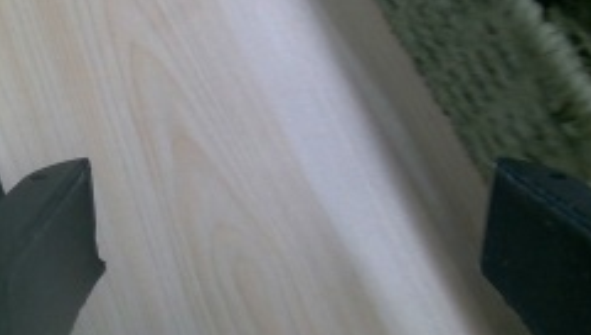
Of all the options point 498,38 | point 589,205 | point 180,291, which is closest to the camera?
point 589,205

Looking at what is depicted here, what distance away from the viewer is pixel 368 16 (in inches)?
7.99

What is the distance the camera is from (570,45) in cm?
19.4

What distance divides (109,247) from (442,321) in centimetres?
11.8

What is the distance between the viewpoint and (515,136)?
0.505ft

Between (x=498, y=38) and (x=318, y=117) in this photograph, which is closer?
(x=498, y=38)

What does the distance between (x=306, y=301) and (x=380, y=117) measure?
0.230 ft

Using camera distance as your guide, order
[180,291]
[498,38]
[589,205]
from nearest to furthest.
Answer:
[589,205], [498,38], [180,291]

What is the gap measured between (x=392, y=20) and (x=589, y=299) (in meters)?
0.139

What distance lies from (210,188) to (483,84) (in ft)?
0.319

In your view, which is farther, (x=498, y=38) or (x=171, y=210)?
(x=171, y=210)

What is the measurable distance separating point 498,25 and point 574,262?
7.6 centimetres

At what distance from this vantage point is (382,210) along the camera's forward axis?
0.189 metres

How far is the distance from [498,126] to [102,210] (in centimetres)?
13.8

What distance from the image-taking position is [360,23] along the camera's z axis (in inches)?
7.97

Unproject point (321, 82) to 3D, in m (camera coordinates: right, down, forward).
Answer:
(0.009, -0.032, 0.199)

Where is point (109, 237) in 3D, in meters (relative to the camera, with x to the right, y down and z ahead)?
(-0.069, 0.026, 0.192)

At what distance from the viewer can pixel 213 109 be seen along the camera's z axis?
0.200 m

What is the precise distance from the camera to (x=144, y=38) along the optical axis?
207 mm

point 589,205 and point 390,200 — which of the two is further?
point 390,200

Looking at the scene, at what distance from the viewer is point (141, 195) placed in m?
0.195

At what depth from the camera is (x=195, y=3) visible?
20.9 centimetres

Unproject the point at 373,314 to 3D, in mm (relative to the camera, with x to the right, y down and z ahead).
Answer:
(25, 49, 183)
